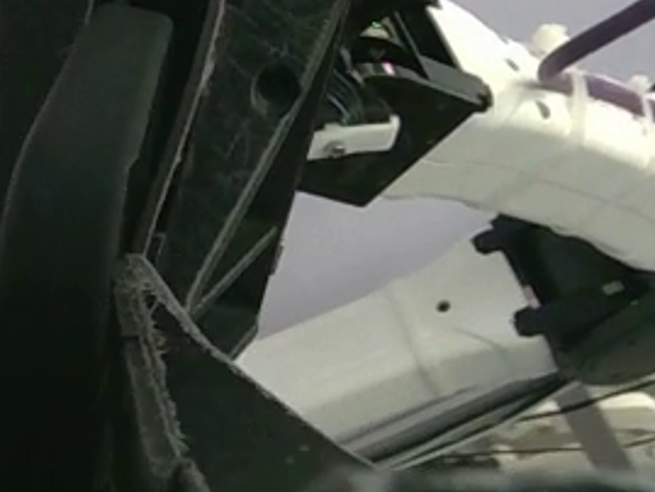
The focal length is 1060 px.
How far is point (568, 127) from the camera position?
1.304ft

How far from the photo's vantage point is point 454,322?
562 mm

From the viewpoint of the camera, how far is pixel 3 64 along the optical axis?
6.99 inches

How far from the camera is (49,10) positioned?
0.584 ft

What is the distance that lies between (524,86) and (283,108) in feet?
0.700

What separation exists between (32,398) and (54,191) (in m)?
0.022

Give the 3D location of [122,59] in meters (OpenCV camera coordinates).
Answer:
(-0.024, -0.022, 0.120)

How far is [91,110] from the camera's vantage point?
0.111 meters

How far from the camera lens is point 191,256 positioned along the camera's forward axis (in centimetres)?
18.6

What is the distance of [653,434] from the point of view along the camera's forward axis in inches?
31.34

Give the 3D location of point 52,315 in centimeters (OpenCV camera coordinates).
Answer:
(-2.8, 0.7, 10.5)

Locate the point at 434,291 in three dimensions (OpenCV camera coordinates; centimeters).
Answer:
(5.1, 2.2, 57.0)

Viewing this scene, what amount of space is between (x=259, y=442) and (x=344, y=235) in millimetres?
802

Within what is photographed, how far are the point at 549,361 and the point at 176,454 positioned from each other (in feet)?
1.582

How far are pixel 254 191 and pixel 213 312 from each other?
3.8 cm

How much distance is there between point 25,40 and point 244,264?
0.064 meters

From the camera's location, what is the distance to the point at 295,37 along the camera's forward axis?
18.8 cm

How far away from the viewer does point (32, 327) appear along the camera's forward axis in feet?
0.343
